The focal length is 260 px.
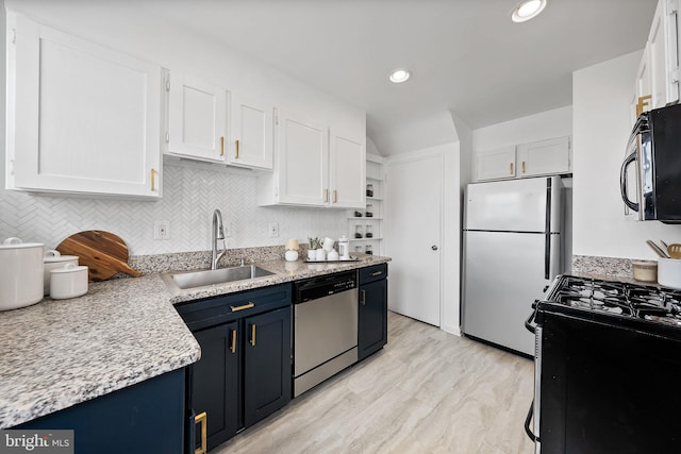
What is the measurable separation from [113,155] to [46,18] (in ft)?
2.10

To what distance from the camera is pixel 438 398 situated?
1847mm

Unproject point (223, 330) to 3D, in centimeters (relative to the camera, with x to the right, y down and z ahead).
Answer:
(-62, 55, 138)

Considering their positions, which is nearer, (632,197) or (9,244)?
(9,244)

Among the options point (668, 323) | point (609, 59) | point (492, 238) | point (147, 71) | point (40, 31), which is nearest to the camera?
point (668, 323)

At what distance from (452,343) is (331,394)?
1.48 m

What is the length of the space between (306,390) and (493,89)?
2.91 metres

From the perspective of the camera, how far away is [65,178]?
3.91 feet

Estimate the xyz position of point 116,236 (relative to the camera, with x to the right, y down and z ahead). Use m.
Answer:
(-1.34, 0.06, 1.54)

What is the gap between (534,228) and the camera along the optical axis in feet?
7.56

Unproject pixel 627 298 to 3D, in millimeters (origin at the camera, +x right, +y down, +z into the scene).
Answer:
(1356, 337, 1216)

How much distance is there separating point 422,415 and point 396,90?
2.59 metres

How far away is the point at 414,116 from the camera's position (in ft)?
9.43

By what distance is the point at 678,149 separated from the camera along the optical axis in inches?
38.1

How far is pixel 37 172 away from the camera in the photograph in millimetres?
1129

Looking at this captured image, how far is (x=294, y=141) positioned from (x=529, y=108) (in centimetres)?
241

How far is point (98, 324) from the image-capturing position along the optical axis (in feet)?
2.79

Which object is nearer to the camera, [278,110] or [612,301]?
[612,301]

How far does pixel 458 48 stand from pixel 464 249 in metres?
1.88

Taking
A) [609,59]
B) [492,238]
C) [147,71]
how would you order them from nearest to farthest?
[147,71] < [609,59] < [492,238]

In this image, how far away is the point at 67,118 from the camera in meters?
1.19

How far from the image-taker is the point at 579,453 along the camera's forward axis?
1.02m

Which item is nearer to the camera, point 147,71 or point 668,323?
point 668,323
